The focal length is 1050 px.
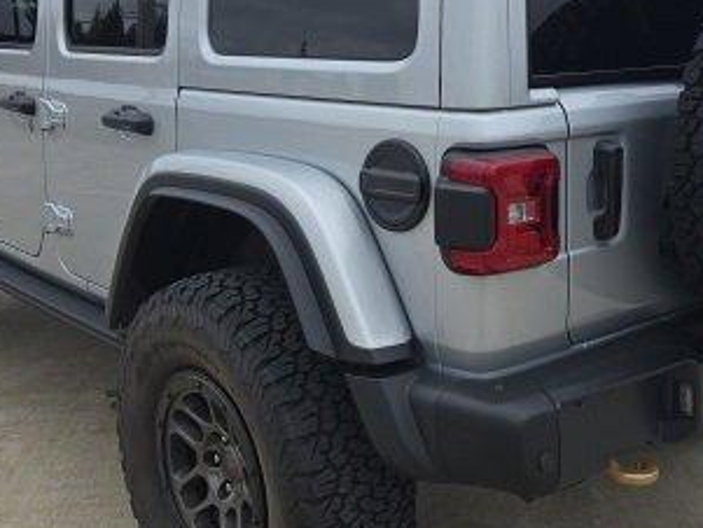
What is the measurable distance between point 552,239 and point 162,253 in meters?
1.11

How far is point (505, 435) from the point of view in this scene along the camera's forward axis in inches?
76.0

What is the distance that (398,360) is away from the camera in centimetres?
208

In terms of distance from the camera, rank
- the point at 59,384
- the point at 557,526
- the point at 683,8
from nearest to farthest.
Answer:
the point at 683,8 → the point at 557,526 → the point at 59,384

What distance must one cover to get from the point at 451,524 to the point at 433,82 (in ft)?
4.97

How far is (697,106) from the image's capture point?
1993mm

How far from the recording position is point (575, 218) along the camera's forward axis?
208 centimetres

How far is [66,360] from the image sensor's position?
14.5 ft

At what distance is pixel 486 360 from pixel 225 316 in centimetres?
58

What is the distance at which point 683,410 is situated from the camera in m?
2.18

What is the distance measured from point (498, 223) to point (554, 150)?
0.21 m

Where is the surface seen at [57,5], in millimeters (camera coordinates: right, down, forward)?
(-883, -780, 3199)

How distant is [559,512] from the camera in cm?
307

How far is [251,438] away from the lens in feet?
7.46

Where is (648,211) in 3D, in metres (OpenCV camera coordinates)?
(0.63, -0.11, 2.20)

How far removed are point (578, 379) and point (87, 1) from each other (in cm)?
186

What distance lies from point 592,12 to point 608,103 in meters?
0.20

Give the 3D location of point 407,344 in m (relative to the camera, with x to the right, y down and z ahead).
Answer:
(0.11, 0.16, 2.09)

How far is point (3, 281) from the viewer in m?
3.58

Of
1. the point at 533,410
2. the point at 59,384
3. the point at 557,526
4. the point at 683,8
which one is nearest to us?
the point at 533,410

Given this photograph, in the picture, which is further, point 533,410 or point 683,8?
point 683,8

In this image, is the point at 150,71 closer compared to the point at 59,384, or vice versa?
the point at 150,71
